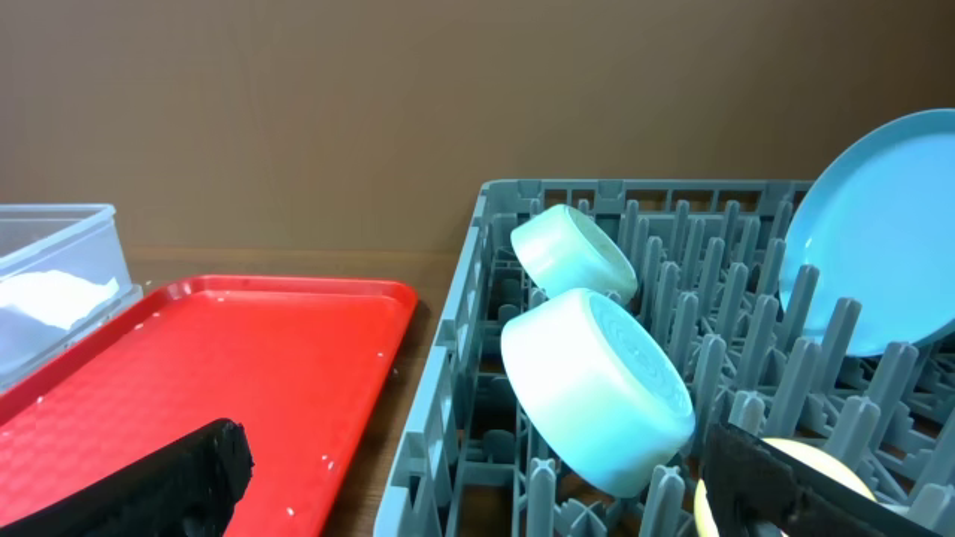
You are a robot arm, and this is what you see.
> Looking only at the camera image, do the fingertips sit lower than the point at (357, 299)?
Yes
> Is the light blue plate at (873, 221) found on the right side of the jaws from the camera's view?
Yes
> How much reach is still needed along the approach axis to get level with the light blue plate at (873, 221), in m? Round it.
Roughly 0.30 meters
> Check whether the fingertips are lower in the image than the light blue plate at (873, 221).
Yes
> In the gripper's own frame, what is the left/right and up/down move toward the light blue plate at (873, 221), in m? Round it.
0.32 meters right, then 0.06 meters down
